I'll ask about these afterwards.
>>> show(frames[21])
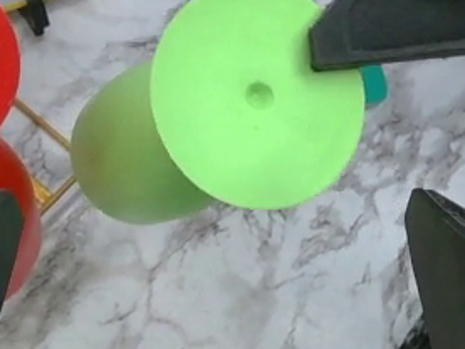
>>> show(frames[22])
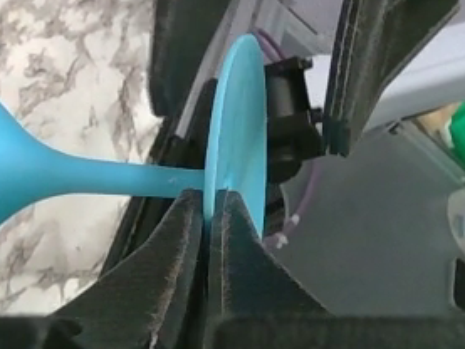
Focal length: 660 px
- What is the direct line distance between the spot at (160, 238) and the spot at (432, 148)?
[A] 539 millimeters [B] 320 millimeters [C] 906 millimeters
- [C] 906 millimeters
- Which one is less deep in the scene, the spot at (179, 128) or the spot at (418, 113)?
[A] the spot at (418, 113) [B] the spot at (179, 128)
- [A] the spot at (418, 113)
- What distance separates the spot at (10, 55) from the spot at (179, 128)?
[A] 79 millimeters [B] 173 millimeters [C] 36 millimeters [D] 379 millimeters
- [B] 173 millimeters
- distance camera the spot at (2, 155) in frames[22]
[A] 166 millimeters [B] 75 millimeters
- [A] 166 millimeters
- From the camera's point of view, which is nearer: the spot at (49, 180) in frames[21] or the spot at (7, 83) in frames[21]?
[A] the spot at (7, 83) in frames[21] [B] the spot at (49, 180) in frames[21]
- [A] the spot at (7, 83) in frames[21]
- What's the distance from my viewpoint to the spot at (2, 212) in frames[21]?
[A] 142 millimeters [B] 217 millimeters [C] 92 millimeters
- [A] 142 millimeters
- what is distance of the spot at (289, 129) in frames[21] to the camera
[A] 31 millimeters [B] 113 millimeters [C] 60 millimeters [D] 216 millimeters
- [D] 216 millimeters
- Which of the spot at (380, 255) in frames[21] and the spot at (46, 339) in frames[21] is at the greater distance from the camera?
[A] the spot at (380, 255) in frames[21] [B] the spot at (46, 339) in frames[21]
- [A] the spot at (380, 255) in frames[21]
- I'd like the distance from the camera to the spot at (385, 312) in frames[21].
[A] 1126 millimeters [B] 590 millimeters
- [B] 590 millimeters
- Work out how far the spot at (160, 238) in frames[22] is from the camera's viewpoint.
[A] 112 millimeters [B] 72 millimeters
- [A] 112 millimeters
